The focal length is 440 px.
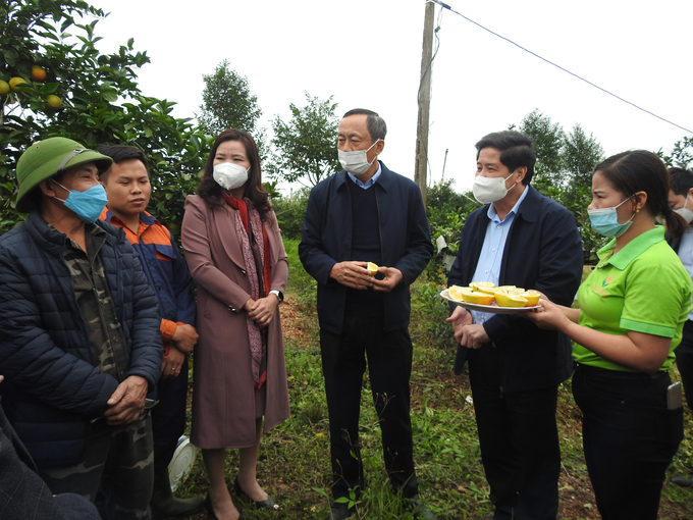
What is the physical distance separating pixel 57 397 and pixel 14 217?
4.08ft

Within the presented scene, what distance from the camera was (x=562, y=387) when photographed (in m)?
4.63

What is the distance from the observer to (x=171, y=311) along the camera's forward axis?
7.73 ft

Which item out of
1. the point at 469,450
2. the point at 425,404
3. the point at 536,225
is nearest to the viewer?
the point at 536,225

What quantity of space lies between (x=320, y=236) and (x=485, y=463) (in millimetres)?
1658

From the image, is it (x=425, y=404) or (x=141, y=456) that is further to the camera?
(x=425, y=404)

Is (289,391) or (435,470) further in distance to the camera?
(289,391)

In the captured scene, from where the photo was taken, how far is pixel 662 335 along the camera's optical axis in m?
1.72

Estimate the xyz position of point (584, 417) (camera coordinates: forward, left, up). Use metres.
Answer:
(2.06, -1.11, -0.73)

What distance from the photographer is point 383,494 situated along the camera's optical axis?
97.1 inches

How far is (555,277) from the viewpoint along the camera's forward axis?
2.17 metres

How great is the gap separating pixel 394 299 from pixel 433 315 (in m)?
3.45

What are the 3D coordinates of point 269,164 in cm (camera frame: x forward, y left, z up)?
(2311, 402, 498)

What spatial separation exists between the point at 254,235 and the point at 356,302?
73 cm

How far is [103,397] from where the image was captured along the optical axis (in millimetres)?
1716

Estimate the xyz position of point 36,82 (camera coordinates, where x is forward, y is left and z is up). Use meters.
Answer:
(2.69, 1.89, 1.08)

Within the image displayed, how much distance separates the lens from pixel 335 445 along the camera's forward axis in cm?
266

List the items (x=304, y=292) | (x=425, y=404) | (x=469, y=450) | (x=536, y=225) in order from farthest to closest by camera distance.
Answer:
(x=304, y=292) → (x=425, y=404) → (x=469, y=450) → (x=536, y=225)

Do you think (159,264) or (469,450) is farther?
(469,450)

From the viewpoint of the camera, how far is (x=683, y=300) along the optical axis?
1.76m

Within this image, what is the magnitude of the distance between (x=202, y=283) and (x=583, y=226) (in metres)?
4.79

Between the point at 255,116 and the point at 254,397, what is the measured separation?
2204 cm

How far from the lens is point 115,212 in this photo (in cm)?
233
